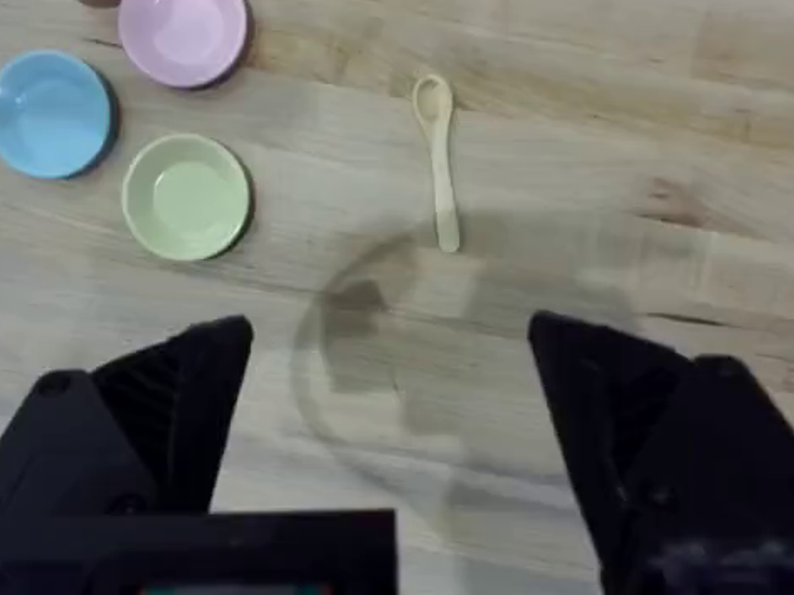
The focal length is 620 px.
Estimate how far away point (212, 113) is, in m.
0.390
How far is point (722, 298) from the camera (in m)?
0.387
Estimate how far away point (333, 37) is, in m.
0.385
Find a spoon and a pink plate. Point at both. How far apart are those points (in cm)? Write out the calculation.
Spoon: pixel (433, 93), depth ~ 38.3 cm
Pink plate: pixel (182, 26), depth ~ 38.0 cm
Offset in the image plane ~ 16.0 cm
Depth offset = 38.3 - 38.0 = 0.3 cm
Total distance = sqrt(offset in the image plane**2 + depth offset**2) = sqrt(16.0**2 + 0.3**2) = 16.0 cm
